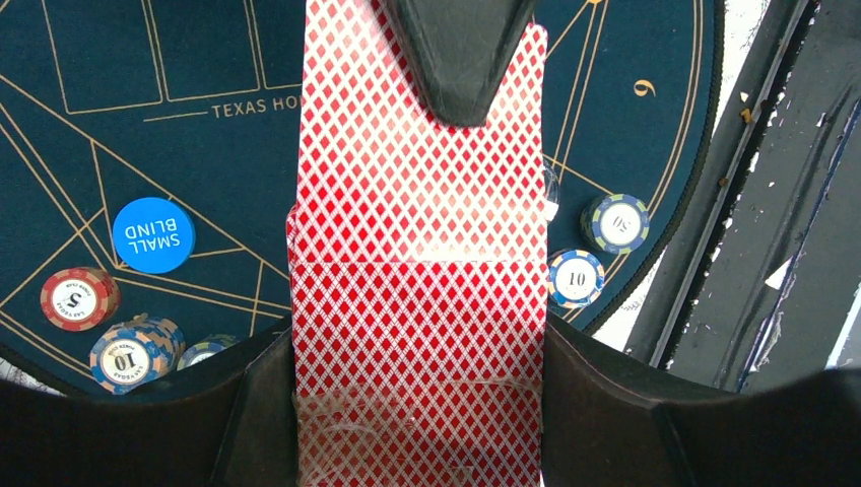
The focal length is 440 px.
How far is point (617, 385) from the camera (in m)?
0.07
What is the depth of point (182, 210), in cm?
28.4
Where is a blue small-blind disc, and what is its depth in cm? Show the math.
Pixel: (153, 228)
Edge pixels: (113, 235), (194, 235)
Apparent size = 194 - 113 = 81 px
True size: about 5.2 cm
Depth = focal length * true size / apparent size = 440 * 5.2 / 81 = 28.2 cm
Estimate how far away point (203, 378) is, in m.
0.08
